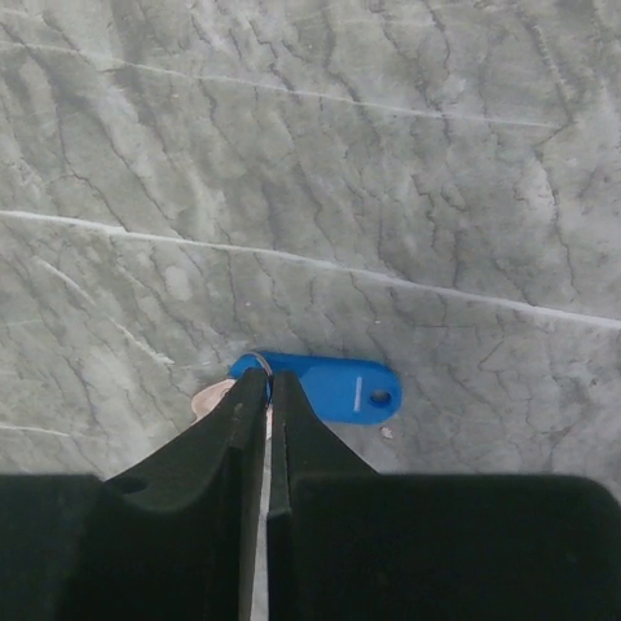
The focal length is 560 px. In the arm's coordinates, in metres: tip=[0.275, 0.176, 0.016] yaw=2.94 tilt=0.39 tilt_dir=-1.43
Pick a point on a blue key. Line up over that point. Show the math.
Blue key: pixel (349, 387)
Going straight down, the gripper lands at: (273, 359)
Error right in the image ≈ 0.022 m
Error up in the image ≈ -0.006 m
Image right, in the arm's axes = (cos(yaw), sin(yaw)) = (cos(2.94), sin(2.94)) = (-0.980, 0.200)
Image up, in the arm's axes = (-sin(yaw), cos(yaw)) = (-0.200, -0.980)
Move = error right · image right + error up · image up = 0.022 · (-0.980, 0.200) + (-0.006) · (-0.200, -0.980) = (-0.020, 0.010) m
Target = tip + move = (0.275, 0.176) + (-0.020, 0.010) = (0.255, 0.186) m
Length of the move = √((-0.020)² + 0.010²) = 0.022 m
Lined up before the move (within 0.02 m)? 0.022 ≥ 0.02, so no
